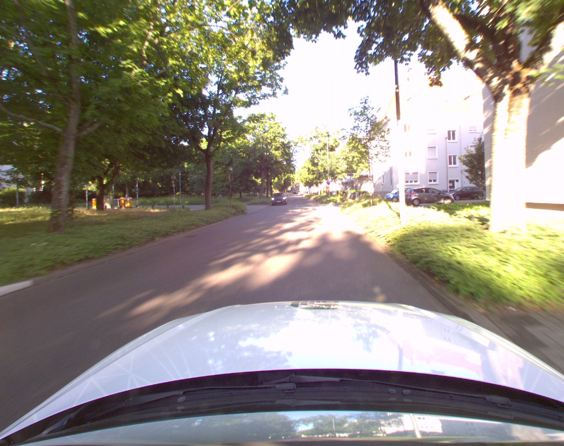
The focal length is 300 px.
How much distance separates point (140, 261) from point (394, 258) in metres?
6.01

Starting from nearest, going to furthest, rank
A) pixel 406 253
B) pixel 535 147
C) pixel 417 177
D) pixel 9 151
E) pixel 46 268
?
pixel 406 253, pixel 46 268, pixel 535 147, pixel 9 151, pixel 417 177

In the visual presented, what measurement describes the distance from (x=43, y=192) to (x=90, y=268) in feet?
156

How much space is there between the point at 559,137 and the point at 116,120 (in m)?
16.5

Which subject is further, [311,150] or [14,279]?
[311,150]

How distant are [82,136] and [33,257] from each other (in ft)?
13.4

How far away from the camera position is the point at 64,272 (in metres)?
6.91

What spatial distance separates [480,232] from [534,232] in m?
0.86

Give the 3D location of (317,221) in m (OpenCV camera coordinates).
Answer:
(1.80, -0.07, 14.69)

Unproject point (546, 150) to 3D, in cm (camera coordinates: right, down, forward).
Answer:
(1131, -301, 1137)

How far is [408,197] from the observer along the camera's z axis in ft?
77.2

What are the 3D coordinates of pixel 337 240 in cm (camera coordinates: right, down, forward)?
(173, 52, 912)

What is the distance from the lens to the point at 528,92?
4396 mm

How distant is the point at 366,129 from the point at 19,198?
51044mm

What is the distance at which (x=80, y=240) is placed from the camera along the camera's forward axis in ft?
27.9

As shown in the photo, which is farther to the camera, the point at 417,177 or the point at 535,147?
the point at 417,177

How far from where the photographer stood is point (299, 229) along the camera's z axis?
11906mm

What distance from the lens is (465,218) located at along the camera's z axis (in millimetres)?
6409

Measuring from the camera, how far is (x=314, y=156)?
170 feet

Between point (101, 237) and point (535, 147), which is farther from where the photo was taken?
point (535, 147)

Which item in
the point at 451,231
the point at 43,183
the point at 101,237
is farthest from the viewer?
the point at 43,183

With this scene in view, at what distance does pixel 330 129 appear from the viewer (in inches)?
1905

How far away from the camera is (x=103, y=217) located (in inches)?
722
